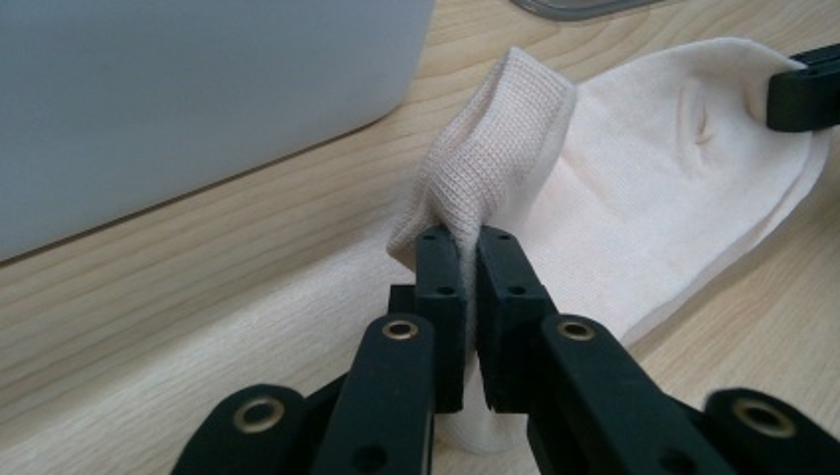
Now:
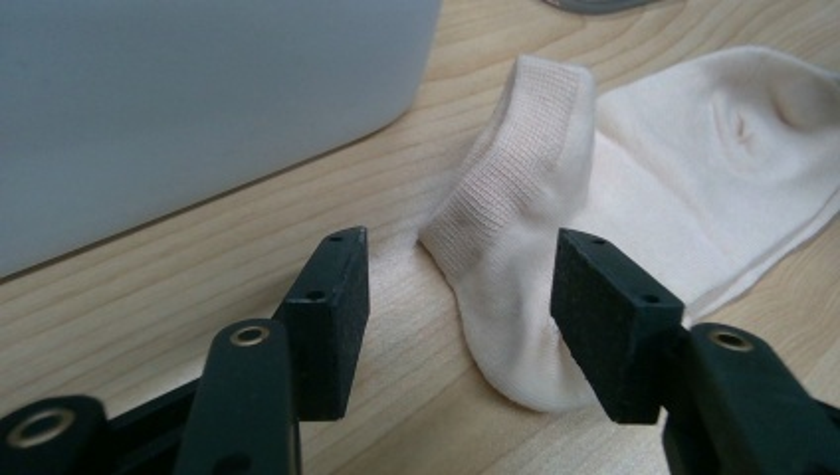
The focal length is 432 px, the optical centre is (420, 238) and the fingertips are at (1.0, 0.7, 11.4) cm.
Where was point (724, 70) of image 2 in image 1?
[697, 62]
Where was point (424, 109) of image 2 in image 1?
[416, 103]
